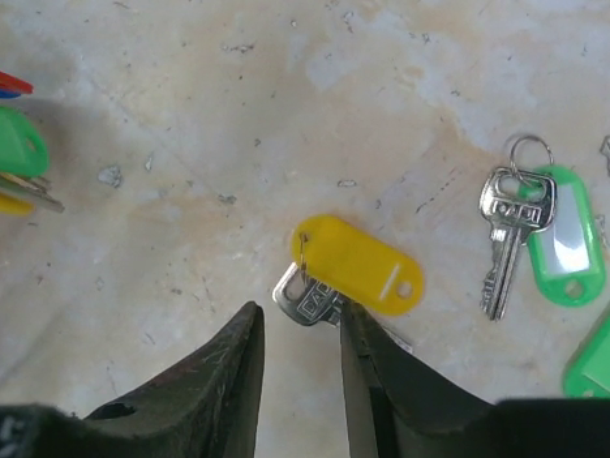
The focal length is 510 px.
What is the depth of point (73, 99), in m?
0.184
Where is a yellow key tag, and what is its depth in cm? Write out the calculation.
Pixel: (346, 259)
Opposite edges: (294, 232), (420, 299)
Span in pixels = sqrt((420 - 294)**2 + (299 - 232)**2) = 143 px
Actual span ~ 5.0 cm
Depth = focal length * actual span / span in pixels = 510 * 5.0 / 143 = 17.8 cm
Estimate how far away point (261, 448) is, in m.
0.183
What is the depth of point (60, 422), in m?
0.035
